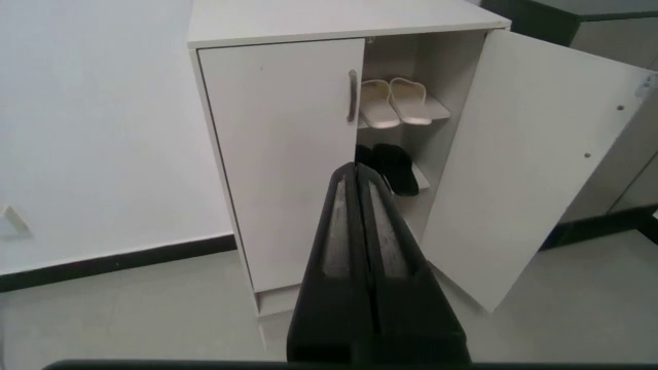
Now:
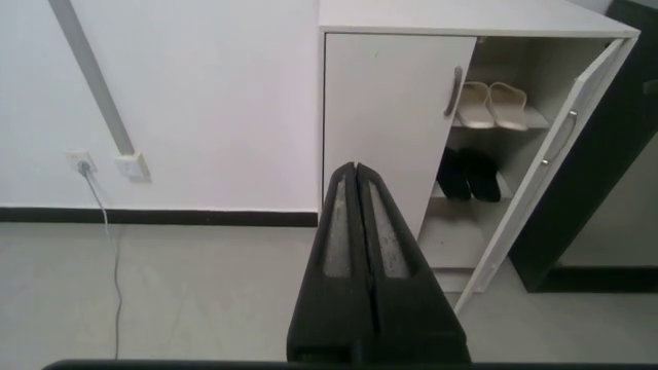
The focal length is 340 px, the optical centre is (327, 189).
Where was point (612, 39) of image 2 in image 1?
[489, 30]
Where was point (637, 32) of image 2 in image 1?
[509, 22]
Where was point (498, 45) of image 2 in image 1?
[390, 41]
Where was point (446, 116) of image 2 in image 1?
[350, 121]
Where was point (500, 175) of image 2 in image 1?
[415, 166]
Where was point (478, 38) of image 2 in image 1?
[366, 39]
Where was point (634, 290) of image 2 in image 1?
[544, 249]
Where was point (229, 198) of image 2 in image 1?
[138, 237]
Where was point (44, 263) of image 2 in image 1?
out of view
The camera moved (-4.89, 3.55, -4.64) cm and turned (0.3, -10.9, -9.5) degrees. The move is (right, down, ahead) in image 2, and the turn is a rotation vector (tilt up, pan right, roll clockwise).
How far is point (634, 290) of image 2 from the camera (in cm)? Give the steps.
Same point in image 1: (544, 249)
Lens distortion: small
Without the rotation = (544, 249) rotated by (-0.3, 10.9, 9.5) degrees = (633, 307)
Parallax in y = 307 - 290 = 17 px
Pixels from centre = 307 - 189 = 118 px
Depth = (focal length * move down - pixels from centre * move ahead) / parallax = (340 * 3.55 - 118 * (-4.64)) / 17 = (1207 - (-547.52)) / 17 = 1754.52 / 17 = 103.2 cm
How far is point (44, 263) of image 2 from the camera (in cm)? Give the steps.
Same point in image 1: out of view, so can't triangulate
Depth by eye ~ 105.4 cm
